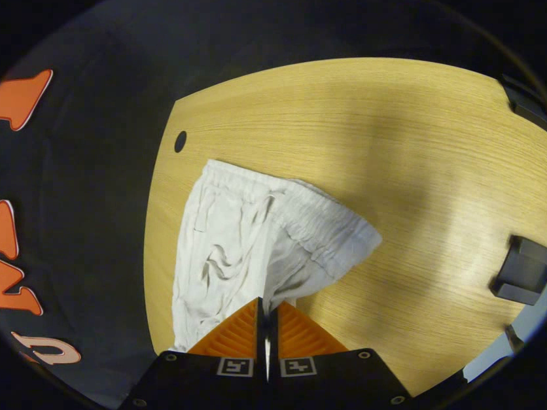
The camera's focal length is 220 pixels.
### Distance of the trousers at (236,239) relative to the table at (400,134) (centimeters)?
23.9 cm

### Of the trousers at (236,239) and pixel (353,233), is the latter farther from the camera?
no

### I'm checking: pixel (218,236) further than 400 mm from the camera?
no

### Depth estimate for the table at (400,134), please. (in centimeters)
16.3 cm

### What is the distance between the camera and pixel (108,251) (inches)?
16.7 in

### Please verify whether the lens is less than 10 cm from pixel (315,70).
no

